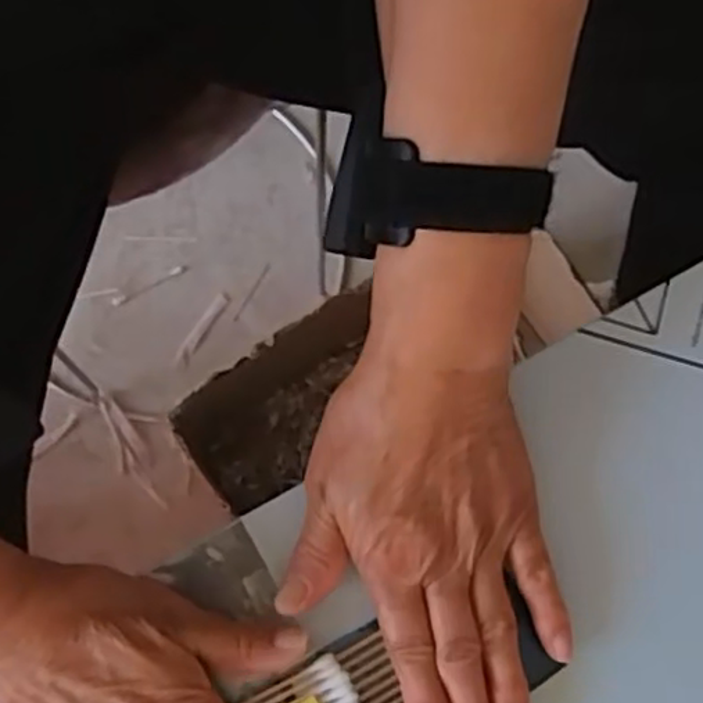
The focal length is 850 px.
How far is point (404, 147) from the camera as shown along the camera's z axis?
30.7 cm

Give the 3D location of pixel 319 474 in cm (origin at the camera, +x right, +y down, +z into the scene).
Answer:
(-1.2, 5.1, 33.8)

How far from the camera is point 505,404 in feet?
1.125

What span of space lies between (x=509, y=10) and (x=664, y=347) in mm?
170

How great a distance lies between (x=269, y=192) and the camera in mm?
884

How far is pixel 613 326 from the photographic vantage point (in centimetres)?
38.9

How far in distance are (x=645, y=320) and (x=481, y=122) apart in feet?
0.464

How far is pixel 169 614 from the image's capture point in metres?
0.317

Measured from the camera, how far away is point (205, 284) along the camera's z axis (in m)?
0.864

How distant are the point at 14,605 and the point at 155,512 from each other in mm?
510

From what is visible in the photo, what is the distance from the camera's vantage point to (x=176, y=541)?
79.0 cm

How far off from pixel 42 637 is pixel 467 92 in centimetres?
23.7

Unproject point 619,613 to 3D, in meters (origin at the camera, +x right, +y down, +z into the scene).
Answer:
(0.118, 0.116, 0.357)

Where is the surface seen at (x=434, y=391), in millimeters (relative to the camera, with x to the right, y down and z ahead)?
(32, 17, 322)

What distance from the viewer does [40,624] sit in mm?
299

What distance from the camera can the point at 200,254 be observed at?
868 mm

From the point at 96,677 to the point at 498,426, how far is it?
18.0cm

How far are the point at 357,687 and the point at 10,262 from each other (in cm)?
21.8
